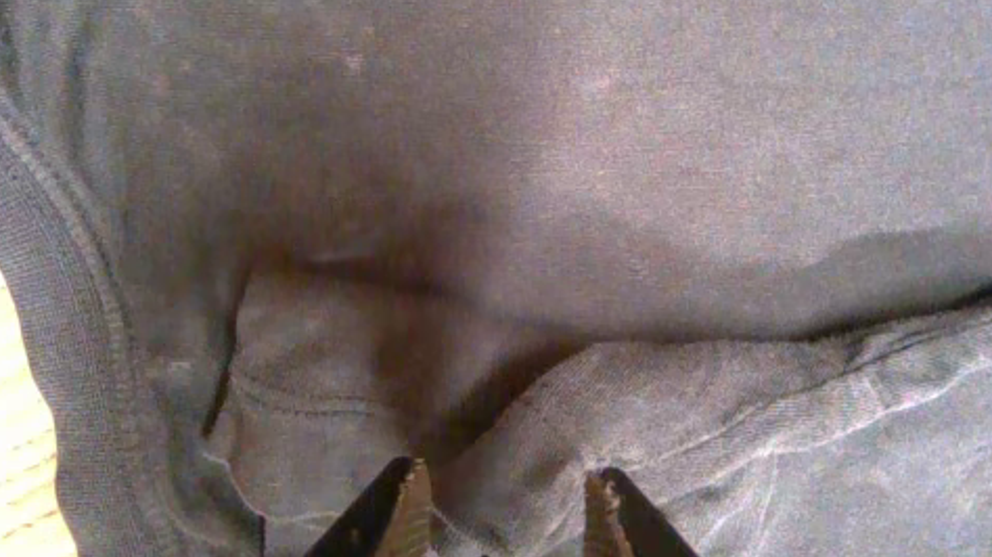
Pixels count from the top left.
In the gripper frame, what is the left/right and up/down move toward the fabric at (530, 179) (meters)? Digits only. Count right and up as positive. (0.005, 0.024)
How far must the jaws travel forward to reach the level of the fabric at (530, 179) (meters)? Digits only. 0.064
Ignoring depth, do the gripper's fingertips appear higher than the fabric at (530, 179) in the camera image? no
